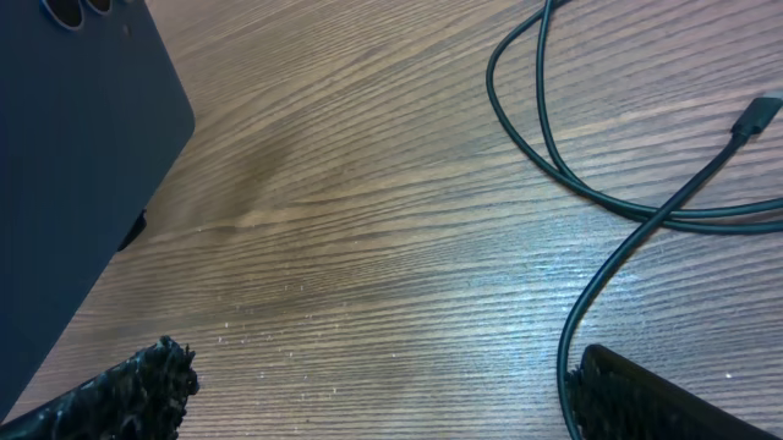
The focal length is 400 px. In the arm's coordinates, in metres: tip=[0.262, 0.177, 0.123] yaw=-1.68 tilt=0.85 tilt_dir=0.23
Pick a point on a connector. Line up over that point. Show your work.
Connector: at (756, 116)
Spot straight below the gripper: (477, 365)
Offset right in the image ≈ 0.145 m
Offset up in the image ≈ 0.116 m
Image right, in the arm's axes = (cos(yaw), sin(yaw)) = (cos(-1.68), sin(-1.68)) = (-0.109, -0.994)
Image up, in the arm's axes = (-sin(yaw), cos(yaw)) = (0.994, -0.109)
Move = offset right · image right + offset up · image up = 0.145 · (-0.109, -0.994) + 0.116 · (0.994, -0.109) = (0.099, -0.157) m
Goal = tip + move = (0.262, 0.177) + (0.099, -0.157) = (0.361, 0.020) m
Distance to move = √(0.099² + (-0.157)²) = 0.186 m
Lined up already (within 0.02 m)? 0.186 ≥ 0.02, so no
